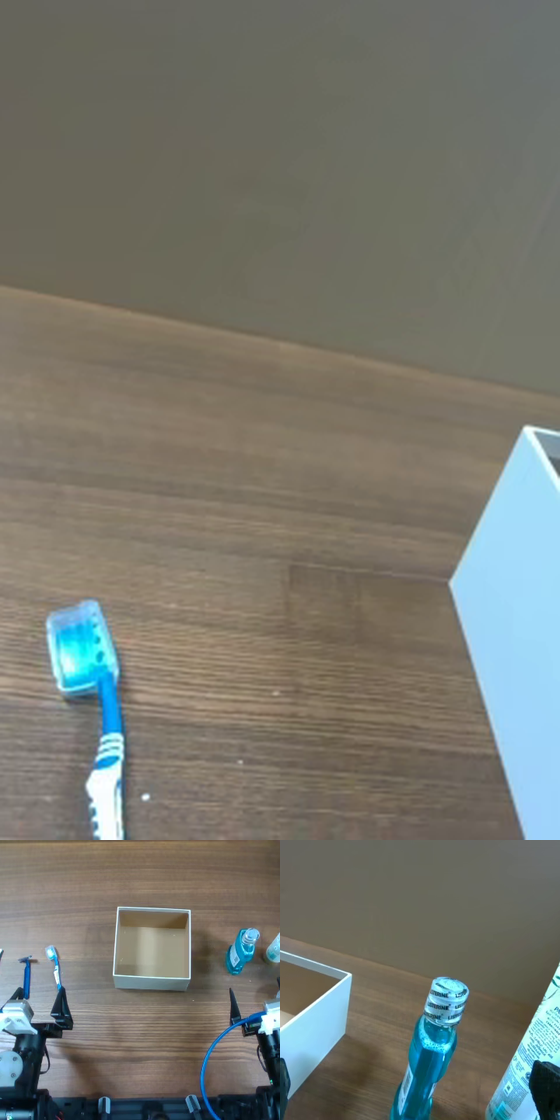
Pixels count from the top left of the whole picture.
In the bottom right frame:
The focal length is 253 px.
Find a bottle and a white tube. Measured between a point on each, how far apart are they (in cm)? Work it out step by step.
Bottle: pixel (437, 1050), depth ≈ 19.8 cm
White tube: pixel (558, 1043), depth ≈ 20.6 cm
Gap across the image ≈ 10.1 cm
Depth gap = 20.6 − 19.8 = 0.8 cm
Distance = √(gap across the image² + depth gap²) = √(10.1² + 0.8²) = 10.1 cm
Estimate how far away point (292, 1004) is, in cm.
38.1
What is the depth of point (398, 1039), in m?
0.399
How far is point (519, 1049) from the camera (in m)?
0.245
